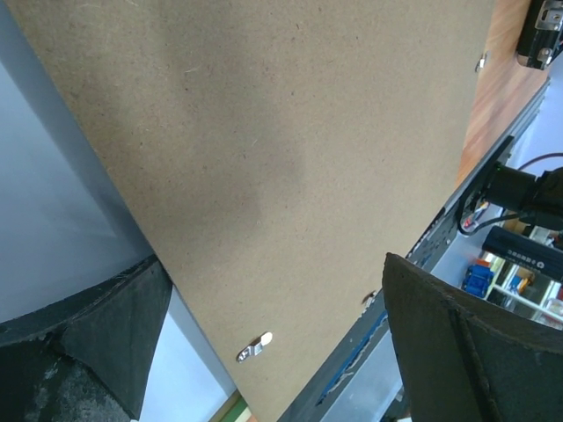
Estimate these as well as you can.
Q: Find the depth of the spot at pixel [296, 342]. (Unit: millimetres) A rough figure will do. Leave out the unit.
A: 253
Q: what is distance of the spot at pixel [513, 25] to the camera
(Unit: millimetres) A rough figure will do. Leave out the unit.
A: 403
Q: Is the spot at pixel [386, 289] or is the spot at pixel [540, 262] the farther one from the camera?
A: spot at pixel [540, 262]
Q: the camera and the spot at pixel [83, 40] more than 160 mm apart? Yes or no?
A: no
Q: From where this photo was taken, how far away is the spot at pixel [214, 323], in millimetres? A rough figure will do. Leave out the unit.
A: 178
